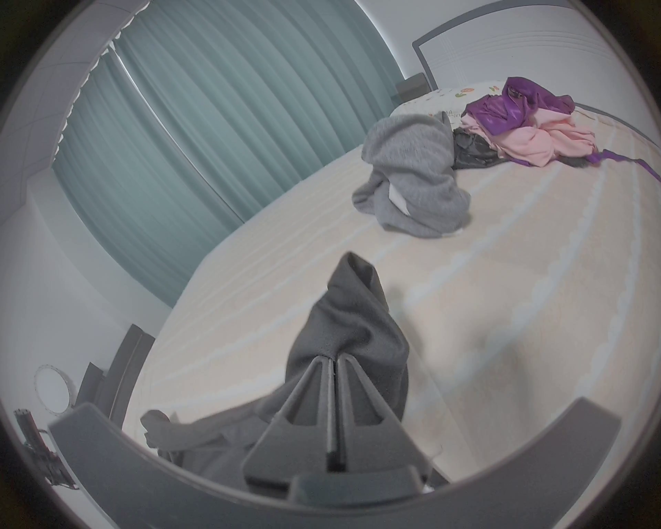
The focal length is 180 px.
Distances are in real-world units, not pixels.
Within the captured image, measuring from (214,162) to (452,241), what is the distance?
151.3 cm

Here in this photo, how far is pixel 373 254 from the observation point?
225 mm

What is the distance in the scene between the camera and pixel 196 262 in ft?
4.916

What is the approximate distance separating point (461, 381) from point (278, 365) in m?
0.177

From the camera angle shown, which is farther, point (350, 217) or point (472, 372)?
point (350, 217)

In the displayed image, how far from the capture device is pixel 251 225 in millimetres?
870

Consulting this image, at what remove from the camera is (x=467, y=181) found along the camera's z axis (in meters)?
0.221

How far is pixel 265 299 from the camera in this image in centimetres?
29.1

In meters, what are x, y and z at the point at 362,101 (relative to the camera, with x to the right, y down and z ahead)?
(0.240, -1.196, 1.006)

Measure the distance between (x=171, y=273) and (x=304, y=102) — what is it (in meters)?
2.016

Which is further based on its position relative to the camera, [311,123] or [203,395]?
[311,123]

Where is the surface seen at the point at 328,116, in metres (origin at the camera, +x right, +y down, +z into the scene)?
(-0.011, -1.034, 1.027)

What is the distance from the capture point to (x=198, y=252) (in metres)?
1.443

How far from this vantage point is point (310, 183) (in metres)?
0.772

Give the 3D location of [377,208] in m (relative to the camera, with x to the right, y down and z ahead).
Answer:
(0.069, -0.081, 0.246)

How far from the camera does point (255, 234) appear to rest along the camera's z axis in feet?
2.190

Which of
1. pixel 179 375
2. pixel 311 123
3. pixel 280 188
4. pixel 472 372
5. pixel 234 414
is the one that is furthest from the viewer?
pixel 280 188

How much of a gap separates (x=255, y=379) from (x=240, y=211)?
140.7 centimetres

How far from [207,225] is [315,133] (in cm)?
113.0

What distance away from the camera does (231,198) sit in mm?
1240

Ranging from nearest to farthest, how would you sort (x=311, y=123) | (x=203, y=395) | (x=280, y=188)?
(x=203, y=395)
(x=311, y=123)
(x=280, y=188)

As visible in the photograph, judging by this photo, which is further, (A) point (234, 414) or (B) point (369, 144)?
(B) point (369, 144)

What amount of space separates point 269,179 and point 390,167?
48.98 inches
